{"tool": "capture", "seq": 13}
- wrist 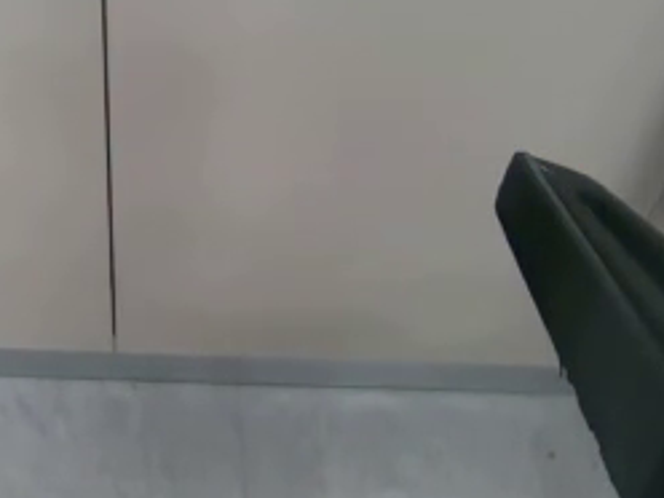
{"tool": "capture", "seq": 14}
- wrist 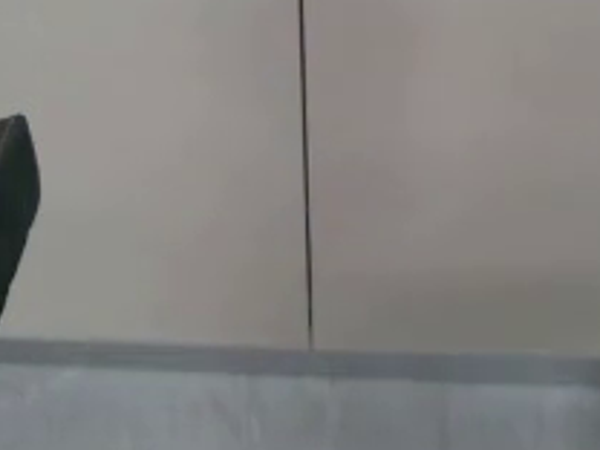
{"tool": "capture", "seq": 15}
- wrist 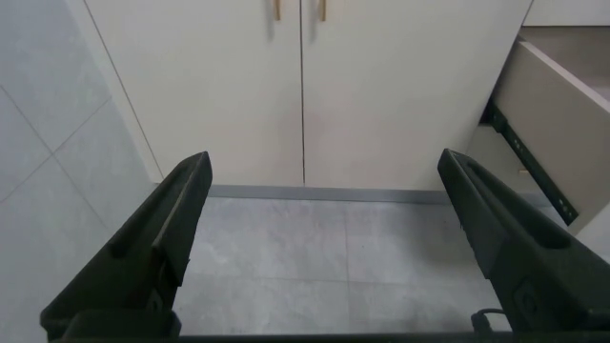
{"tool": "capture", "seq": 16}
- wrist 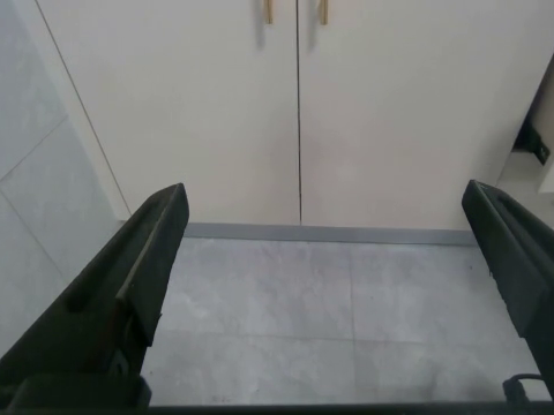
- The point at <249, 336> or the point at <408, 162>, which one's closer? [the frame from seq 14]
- It looks like the point at <408, 162> is nearer.
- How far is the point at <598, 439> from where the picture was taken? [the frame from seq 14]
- Depth: 35.9 inches.
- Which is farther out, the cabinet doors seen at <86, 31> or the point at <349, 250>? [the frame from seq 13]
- My answer is the point at <349, 250>.
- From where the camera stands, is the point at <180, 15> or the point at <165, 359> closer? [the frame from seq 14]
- I'd say the point at <180, 15>.
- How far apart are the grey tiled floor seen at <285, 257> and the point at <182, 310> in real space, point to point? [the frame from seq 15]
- I'd say 11.6 inches.
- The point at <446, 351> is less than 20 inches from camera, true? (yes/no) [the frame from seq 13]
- No.
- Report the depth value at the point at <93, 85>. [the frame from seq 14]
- Somewhere near 25.7 inches.
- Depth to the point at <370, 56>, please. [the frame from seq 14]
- Depth: 24.5 inches.
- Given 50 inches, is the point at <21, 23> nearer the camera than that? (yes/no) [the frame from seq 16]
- Yes.
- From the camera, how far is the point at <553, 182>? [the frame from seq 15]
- About 20.7 inches.
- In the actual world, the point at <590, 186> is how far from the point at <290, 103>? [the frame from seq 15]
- 22.3 inches
